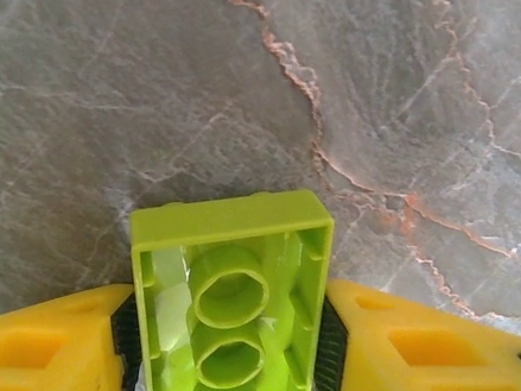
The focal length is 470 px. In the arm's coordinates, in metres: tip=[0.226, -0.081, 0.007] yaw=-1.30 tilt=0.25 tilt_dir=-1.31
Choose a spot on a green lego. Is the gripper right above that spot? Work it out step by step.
Green lego: pixel (230, 272)
Going straight down, the gripper lands at: (224, 301)
Error right in the picture ≈ -0.002 m
Error up in the picture ≈ 0.019 m
Picture right, in the arm's axes = (cos(yaw), sin(yaw)) = (cos(-1.30), sin(-1.30)) = (0.267, -0.964)
Picture up, in the arm's axes = (-sin(yaw), cos(yaw)) = (0.964, 0.267)
Move = error right * picture right + error up * picture up = -0.002 * (0.267, -0.964) + 0.019 * (0.964, 0.267) = (0.018, 0.007) m
Goal = tip + move = (0.226, -0.081) + (0.018, 0.007) = (0.244, -0.074) m
Length of the move = sqrt(0.018^2 + 0.007^2) = 0.019 m
Lined up (within 0.02 m)? 0.019 < 0.02, so yes
